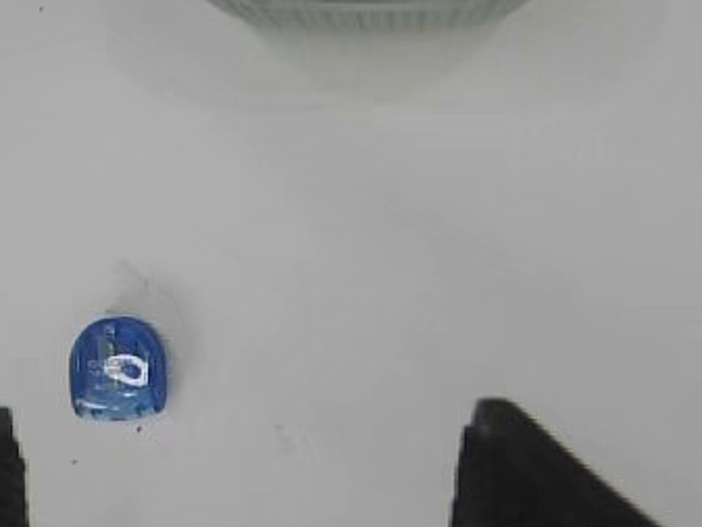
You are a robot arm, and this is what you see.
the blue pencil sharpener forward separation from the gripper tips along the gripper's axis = 24.3cm
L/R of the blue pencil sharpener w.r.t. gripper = left
